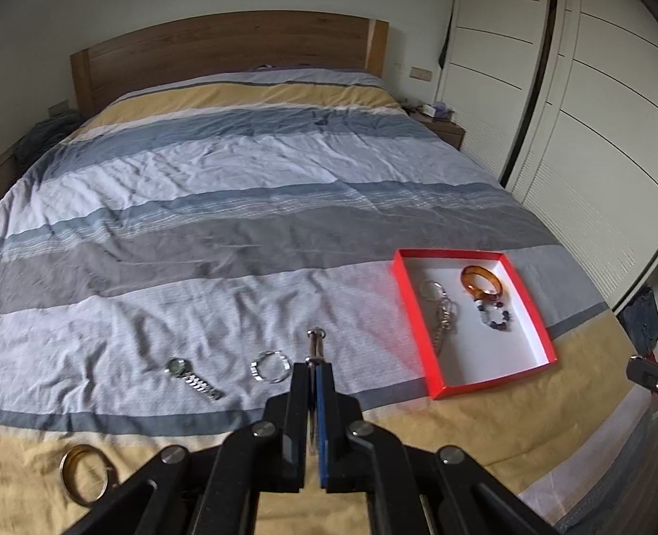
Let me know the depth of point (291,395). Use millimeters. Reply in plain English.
Measured from the camera, point (291,395) is 92 mm away.
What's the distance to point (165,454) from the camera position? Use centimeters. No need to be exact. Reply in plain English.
The distance from the camera to point (165,454) is 6 cm.
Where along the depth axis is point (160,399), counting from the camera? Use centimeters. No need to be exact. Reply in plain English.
The range from the camera to point (160,399) is 25 cm.
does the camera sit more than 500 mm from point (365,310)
no
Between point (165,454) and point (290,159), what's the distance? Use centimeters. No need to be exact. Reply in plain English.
A straight line from point (165,454) to point (290,159) would be 70 cm long.
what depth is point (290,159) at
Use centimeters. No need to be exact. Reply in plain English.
The estimated depth of point (290,159) from the camera is 68 cm.
